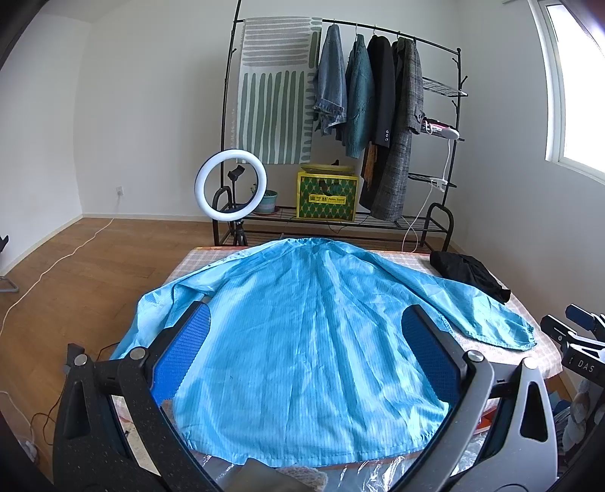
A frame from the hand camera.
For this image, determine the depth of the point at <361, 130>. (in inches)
It's about 37.2 in away.
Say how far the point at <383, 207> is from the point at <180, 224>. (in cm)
Close to 152.9 cm.
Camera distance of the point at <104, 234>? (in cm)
145.3 cm, roughly.
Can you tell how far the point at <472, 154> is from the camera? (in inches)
I'd say 52.4 in.
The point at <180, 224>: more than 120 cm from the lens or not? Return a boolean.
true
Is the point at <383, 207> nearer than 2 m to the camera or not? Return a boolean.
true
